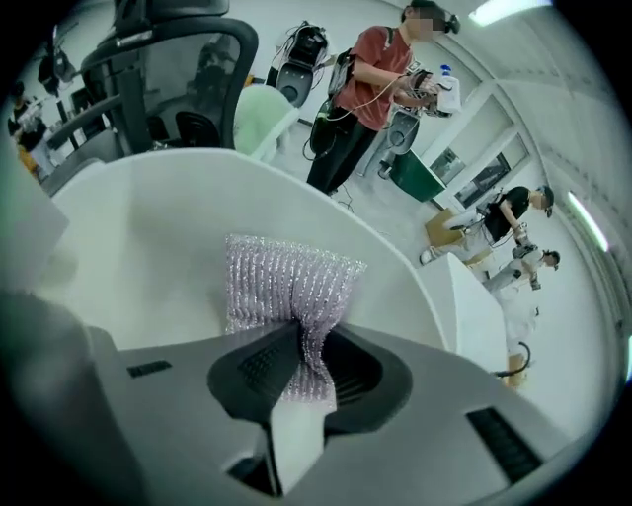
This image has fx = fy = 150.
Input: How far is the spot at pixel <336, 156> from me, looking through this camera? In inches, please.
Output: Approximately 32.0 inches.
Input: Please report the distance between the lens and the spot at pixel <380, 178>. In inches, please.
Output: Approximately 86.1 inches.
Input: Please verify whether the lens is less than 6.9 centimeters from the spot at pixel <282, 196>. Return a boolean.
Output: False
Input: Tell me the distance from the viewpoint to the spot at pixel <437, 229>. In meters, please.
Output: Approximately 1.749 meters.
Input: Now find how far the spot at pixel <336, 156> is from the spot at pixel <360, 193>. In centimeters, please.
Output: Approximately 103.3 centimeters.
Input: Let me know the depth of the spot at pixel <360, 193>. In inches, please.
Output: Approximately 68.4 inches.
